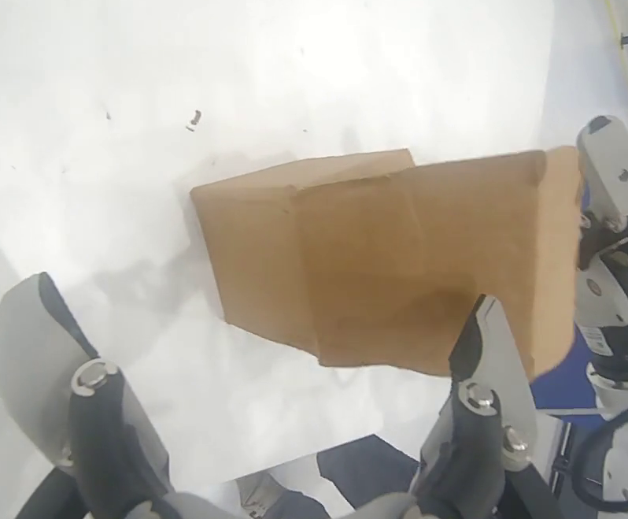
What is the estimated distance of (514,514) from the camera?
0.251 feet

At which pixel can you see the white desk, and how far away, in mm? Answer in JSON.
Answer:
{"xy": [121, 27], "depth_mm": 169}

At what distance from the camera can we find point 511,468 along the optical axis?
3.22 inches

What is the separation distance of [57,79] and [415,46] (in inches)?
11.04

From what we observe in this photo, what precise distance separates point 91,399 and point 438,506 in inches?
2.82

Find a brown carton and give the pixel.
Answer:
(386, 270)

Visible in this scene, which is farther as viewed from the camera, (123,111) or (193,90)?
(193,90)

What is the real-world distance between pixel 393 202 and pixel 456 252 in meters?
0.027

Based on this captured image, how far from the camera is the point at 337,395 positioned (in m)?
0.297

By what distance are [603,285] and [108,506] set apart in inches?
10.10

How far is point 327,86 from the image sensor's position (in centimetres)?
26.6

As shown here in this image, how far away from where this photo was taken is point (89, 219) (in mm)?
163

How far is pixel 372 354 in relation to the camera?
0.513ft

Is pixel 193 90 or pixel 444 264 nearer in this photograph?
pixel 444 264

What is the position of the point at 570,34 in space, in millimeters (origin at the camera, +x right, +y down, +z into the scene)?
(1790, -1568, 2682)

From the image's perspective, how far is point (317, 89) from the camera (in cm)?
25.9

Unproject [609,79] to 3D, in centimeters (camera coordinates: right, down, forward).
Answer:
(274.6, -166.8, 356.3)

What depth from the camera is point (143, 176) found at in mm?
180
